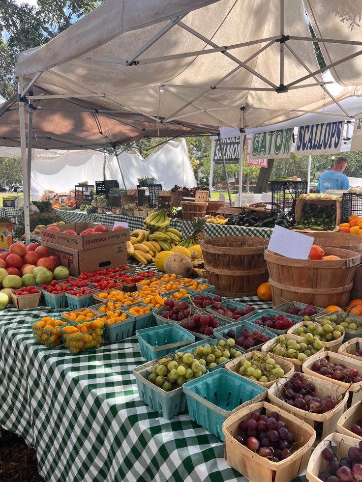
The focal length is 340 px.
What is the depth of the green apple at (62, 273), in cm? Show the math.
Edge pixels: (53, 273), (69, 273)
Actual span: about 15.0 cm
Apparent span = 69 - 53 = 16 px
Depth = focal length * actual span / apparent span = 340 * 15.0 / 16 = 318.8 cm
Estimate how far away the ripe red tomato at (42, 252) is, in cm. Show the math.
Edge pixels: (34, 251), (49, 251)
Actual span: about 14.5 cm
Apparent span = 49 - 34 = 15 px
Depth = focal length * actual span / apparent span = 340 * 14.5 / 15 = 328.7 cm
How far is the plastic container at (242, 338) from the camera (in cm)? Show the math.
Edge pixels: (213, 331), (276, 336)
Actual span: about 33.3 cm
Apparent span = sqrt((276 - 213)^2 + (336 - 331)^2) = 63 px
Depth = focal length * actual span / apparent span = 340 * 33.3 / 63 = 179.7 cm
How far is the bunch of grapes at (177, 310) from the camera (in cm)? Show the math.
Edge pixels: (162, 312), (191, 312)
Actual span: about 17.6 cm
Apparent span = 191 - 162 = 29 px
Depth = focal length * actual span / apparent span = 340 * 17.6 / 29 = 206.3 cm
